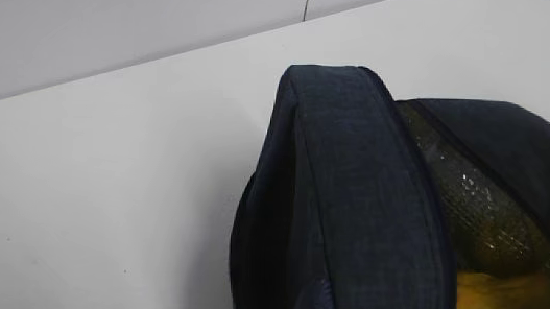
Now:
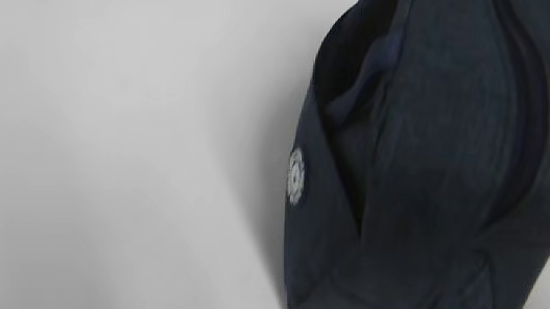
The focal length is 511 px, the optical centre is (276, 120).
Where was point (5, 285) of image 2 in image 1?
out of view
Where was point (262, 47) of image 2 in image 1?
[169, 232]
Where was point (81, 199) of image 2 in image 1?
out of view
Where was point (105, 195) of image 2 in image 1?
out of view
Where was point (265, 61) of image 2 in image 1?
[173, 248]
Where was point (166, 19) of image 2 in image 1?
[64, 213]
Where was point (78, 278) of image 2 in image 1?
out of view
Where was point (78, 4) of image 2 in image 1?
out of view
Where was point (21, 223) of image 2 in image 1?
out of view
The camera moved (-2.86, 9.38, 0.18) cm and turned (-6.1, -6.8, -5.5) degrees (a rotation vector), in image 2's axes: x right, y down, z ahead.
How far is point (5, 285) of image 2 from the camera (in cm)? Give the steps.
Match in image 1: out of view, so can't triangulate
Estimated depth ≈ 30.9 cm
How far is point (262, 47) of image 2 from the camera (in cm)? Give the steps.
Match in image 1: (169, 232)
Lens distortion: small
Without the rotation = (169, 232) rotated by (6.1, 6.8, 5.5) degrees = (225, 167)
Shift in y = 167 - 47 = 120 px
Pixels from centre = 167 - 120 = 47 px
Depth = (focal length × move down - pixels from centre × move ahead) / shift = (511 × 9.38 - 47 × 0.18) / 120 = (4793.18 - 8.46) / 120 = 4784.72 / 120 = 39.9 cm
